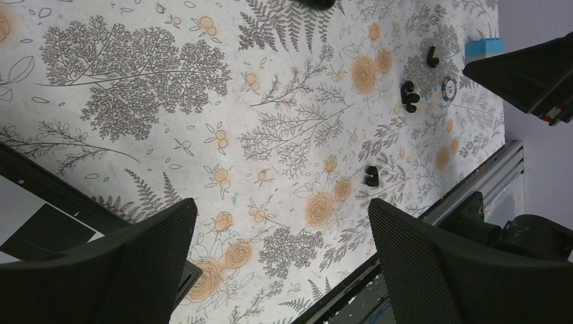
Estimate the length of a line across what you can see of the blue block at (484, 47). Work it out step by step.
Physical size ≈ 6.8 cm
Edge pixels: (465, 53), (504, 42)
Apparent size = √((504 − 465)² + (53 − 42)²) = 41 px
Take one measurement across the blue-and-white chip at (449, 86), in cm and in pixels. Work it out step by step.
Physical size ≈ 4.0 cm
Edge pixels: (449, 76), (449, 102)
Apparent size = 102 − 76 = 26 px
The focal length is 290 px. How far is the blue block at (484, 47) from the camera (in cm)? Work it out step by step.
Distance = focal length × physical size ÷ apparent size = 290 × 6.8 ÷ 41 = 48.1 cm
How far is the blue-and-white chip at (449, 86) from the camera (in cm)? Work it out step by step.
Distance = focal length × physical size ÷ apparent size = 290 × 4.0 ÷ 26 = 44.6 cm
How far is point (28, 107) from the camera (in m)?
0.189
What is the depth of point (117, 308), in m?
0.078
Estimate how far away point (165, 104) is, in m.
0.235
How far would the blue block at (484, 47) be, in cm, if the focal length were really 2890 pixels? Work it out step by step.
Distance = focal length × physical size ÷ apparent size = 2890 × 6.8 ÷ 41 = 479.3 cm
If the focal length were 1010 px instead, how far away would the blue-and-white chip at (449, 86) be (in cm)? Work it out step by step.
Distance = focal length × physical size ÷ apparent size = 1010 × 4.0 ÷ 26 = 155.4 cm
